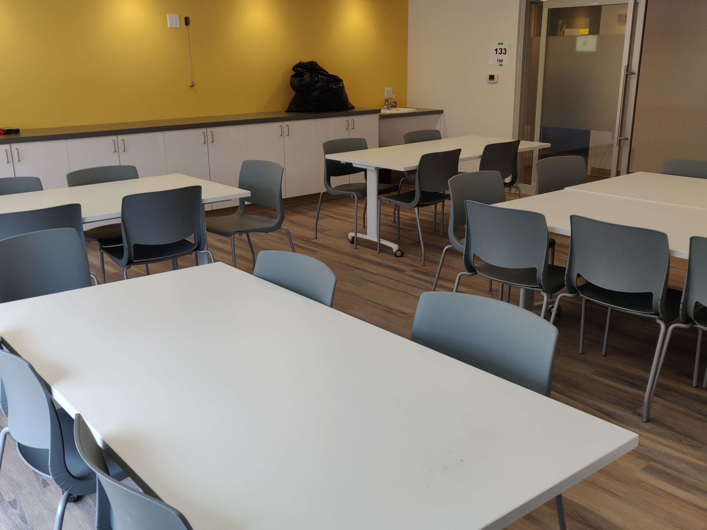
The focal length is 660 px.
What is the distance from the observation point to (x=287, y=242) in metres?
5.65

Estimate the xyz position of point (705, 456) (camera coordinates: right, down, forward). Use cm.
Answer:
(135, 74, 254)

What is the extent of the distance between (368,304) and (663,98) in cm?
390

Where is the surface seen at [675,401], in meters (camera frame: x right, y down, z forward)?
(1.43, 0.61, 2.96)

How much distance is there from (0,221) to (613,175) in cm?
560

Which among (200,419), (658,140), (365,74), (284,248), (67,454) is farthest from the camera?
(365,74)

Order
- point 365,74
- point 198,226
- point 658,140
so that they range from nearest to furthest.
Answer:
point 198,226 < point 658,140 < point 365,74

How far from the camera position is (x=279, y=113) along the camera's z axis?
7.07 metres

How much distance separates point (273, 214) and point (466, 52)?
10.2ft

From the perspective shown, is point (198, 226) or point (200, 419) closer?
point (200, 419)

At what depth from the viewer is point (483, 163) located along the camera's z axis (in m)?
5.26

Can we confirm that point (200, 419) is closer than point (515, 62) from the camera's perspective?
Yes

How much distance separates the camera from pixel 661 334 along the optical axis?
2712mm

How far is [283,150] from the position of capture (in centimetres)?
674

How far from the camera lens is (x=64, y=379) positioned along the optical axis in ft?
5.39

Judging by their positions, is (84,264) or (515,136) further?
(515,136)

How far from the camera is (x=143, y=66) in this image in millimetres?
6269

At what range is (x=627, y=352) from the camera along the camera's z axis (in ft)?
11.4

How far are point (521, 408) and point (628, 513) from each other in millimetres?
1080

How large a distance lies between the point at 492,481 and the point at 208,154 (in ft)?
18.1

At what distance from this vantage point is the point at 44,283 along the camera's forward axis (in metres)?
2.63

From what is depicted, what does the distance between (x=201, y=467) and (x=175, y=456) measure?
0.07 m

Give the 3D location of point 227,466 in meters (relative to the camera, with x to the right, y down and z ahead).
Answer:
(-0.24, 0.39, 1.26)
